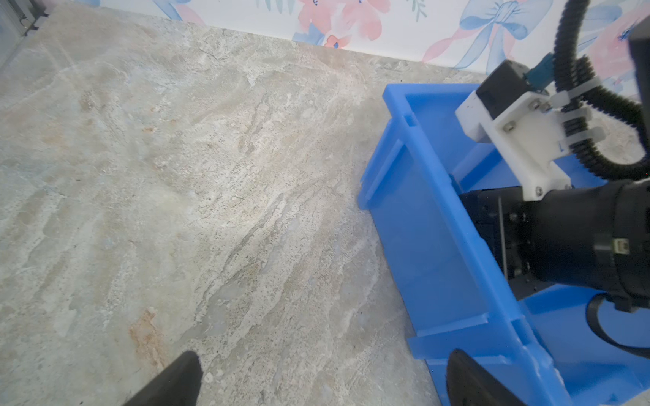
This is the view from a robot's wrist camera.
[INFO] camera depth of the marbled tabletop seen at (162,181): 251 mm
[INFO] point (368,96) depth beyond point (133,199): 135 mm
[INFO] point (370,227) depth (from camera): 266 mm
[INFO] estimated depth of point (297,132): 313 mm
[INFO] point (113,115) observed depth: 279 mm
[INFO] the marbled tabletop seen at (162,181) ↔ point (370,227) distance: 211 mm
